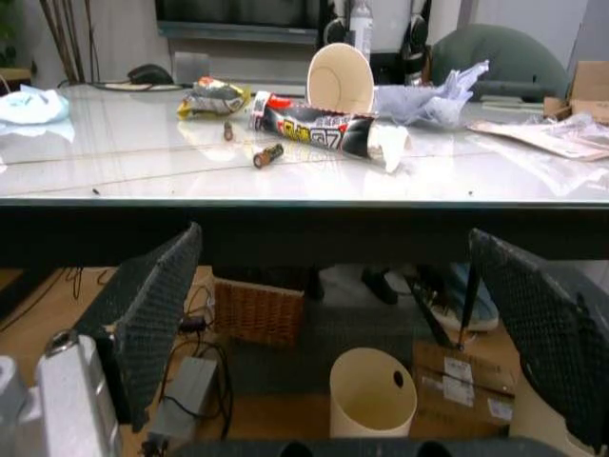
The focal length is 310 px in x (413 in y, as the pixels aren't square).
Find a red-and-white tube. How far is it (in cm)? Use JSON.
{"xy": [318, 127], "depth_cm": 33.7}
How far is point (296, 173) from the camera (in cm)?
27.2
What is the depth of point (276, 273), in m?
1.090
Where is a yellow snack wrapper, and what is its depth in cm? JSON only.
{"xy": [216, 98], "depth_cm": 43.6}
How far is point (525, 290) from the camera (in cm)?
9.5
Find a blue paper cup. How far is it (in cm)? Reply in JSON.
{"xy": [340, 80], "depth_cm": 41.5}
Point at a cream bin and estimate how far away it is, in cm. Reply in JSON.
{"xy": [372, 392], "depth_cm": 92.6}
